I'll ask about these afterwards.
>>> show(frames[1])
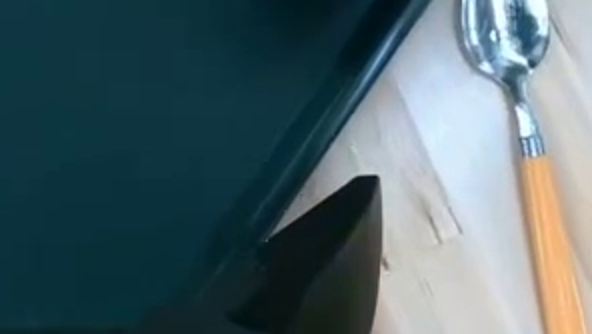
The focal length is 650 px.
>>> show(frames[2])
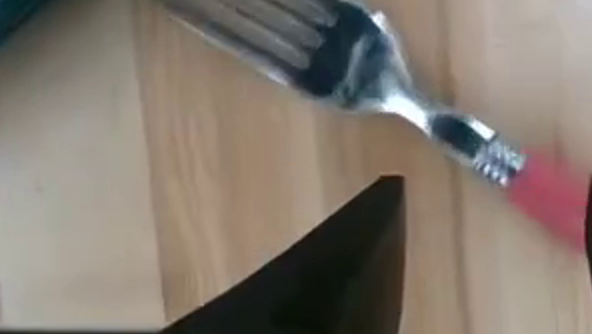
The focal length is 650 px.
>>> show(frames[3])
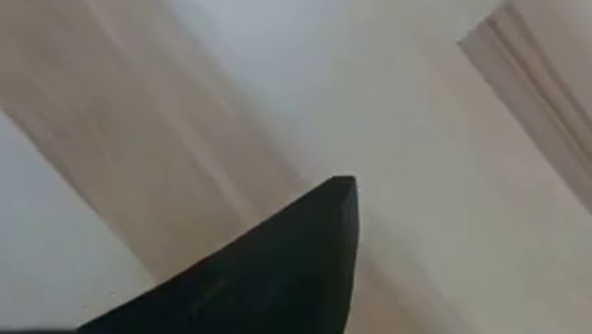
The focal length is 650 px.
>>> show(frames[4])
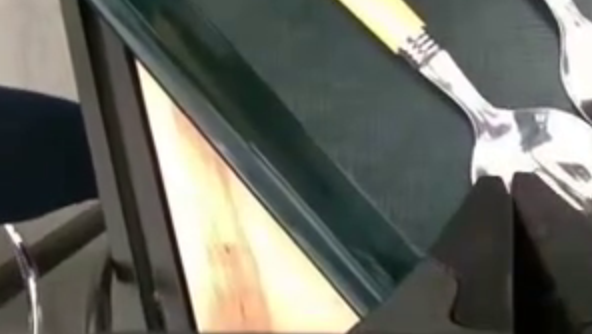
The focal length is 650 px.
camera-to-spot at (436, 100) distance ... 8.0 inches
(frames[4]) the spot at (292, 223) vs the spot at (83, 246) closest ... the spot at (292, 223)
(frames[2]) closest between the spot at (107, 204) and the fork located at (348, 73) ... the fork located at (348, 73)
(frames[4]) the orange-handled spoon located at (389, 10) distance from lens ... 8.0 inches
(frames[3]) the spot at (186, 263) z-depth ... 5.4 inches
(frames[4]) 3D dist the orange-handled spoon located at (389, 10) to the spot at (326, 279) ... 3.3 inches
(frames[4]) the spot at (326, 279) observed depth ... 7.4 inches
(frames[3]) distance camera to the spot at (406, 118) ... 6.0 inches
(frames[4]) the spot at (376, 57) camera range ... 8.2 inches
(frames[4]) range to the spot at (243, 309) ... 8.4 inches
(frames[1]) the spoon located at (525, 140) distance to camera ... 11.1 inches
